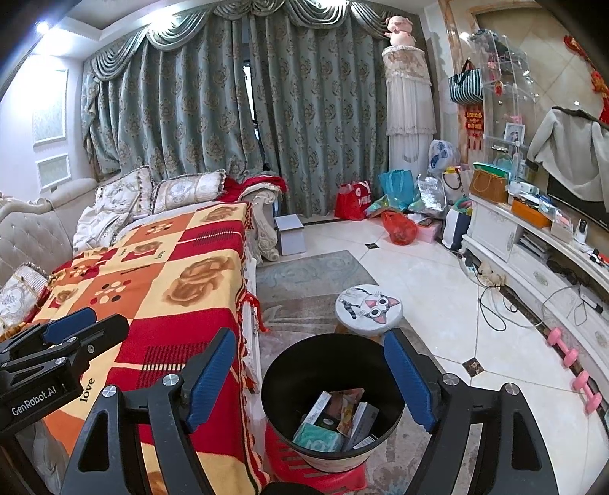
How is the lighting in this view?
The room is brightly lit, with a strong glare near the ceiling at the upper left.

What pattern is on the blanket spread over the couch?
Checks with roses and other flowers

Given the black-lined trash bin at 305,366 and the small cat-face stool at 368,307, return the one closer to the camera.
black-lined trash bin

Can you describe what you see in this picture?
Your gripper arms are in a cluttered living room with a blanket-covered couch, long curtains, a bin holding a few boxes and wrappers, and a white cabinet along the right side.

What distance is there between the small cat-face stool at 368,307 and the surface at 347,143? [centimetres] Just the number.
183.0

